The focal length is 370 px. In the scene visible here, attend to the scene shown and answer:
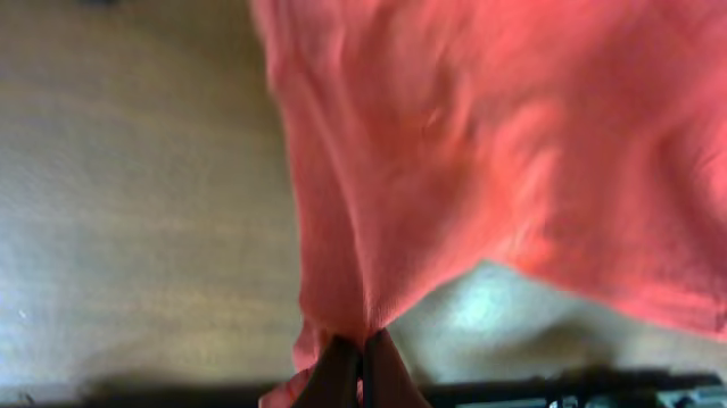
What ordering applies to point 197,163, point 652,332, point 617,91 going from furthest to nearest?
point 652,332 → point 617,91 → point 197,163

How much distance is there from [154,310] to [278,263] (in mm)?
95

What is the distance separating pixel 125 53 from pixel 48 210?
0.113 meters

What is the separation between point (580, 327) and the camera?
41.8cm

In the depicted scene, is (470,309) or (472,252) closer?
(472,252)

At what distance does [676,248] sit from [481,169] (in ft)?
0.770

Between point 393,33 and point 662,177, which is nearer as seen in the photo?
point 393,33

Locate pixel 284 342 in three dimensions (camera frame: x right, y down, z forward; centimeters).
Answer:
(-6.6, 11.7, 31.0)

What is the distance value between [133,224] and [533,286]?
36.6 cm

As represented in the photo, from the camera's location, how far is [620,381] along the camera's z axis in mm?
465

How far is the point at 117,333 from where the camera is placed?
0.267 meters

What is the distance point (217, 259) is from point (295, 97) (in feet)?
0.438

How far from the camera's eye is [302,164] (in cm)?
25.9

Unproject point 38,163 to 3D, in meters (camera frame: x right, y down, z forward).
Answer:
(-0.205, -0.026, 0.230)

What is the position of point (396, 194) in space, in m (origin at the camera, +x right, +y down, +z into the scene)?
(0.025, -0.007, 0.278)

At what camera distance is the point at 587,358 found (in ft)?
1.421

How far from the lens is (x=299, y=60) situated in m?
0.255

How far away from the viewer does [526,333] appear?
393 mm

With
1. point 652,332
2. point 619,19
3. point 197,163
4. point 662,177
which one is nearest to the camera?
point 197,163

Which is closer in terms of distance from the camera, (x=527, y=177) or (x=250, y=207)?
(x=250, y=207)

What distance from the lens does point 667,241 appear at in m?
0.366

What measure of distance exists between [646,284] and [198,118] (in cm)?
45.2

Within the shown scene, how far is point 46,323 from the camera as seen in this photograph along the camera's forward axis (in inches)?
9.84
